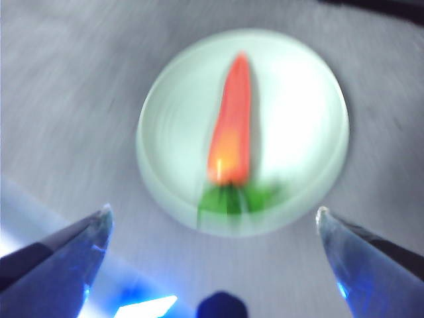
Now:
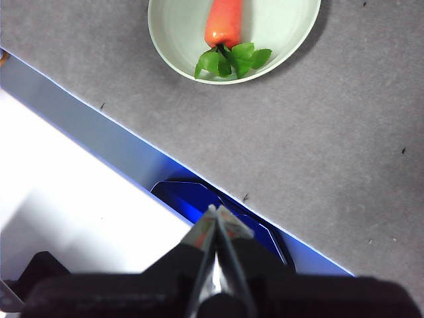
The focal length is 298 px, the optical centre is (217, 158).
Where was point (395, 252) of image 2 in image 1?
out of view
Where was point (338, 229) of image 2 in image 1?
out of view
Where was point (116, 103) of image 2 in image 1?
hidden
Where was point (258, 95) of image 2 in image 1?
[276, 235]
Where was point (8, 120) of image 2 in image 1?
out of view
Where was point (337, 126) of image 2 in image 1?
hidden
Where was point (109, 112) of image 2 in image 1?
hidden
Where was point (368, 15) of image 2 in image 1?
[407, 138]
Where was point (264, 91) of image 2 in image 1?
[282, 230]
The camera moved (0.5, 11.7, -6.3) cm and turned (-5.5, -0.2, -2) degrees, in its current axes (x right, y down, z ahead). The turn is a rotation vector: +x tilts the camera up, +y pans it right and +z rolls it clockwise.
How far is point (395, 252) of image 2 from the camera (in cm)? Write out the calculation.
Match in image 1: out of view, so can't triangulate
Depth ≈ 28.3 cm
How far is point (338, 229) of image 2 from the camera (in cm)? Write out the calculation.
Match in image 1: out of view, so can't triangulate
Depth ≈ 29.8 cm
